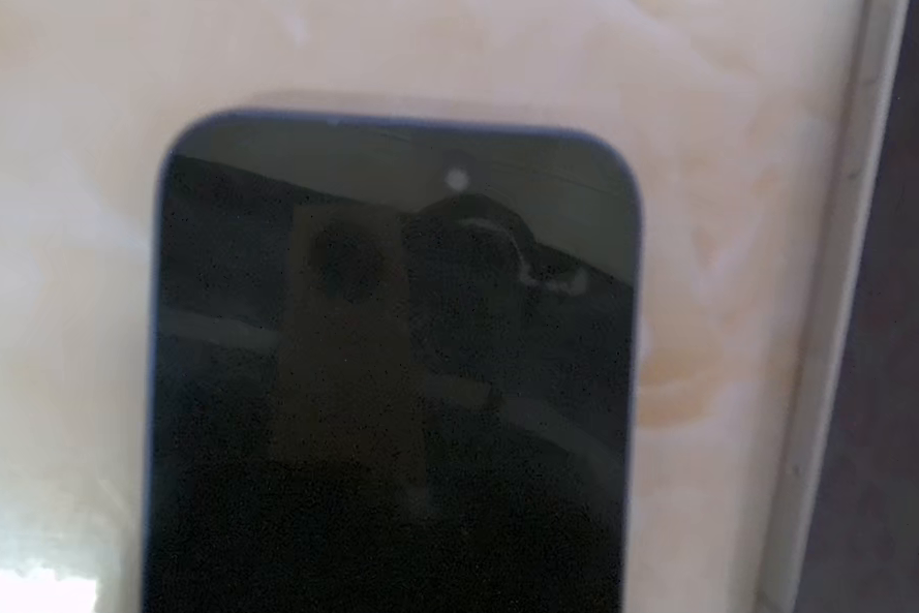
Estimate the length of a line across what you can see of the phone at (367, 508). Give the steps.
Actual span ≈ 7.1 cm
Edges: (147, 499), (626, 519)
Apparent span = √((626 − 147)² + (519 − 499)²) = 479 px
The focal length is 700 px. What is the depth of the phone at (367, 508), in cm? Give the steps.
Depth = focal length × actual span ÷ apparent span = 700 × 7.1 ÷ 479 = 10.4 cm
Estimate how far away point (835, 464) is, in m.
0.107
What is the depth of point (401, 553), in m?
0.104
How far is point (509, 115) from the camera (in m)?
0.112
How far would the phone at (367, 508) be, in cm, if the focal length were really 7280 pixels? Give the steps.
Depth = focal length × actual span ÷ apparent span = 7280 × 7.1 ÷ 479 = 107.9 cm
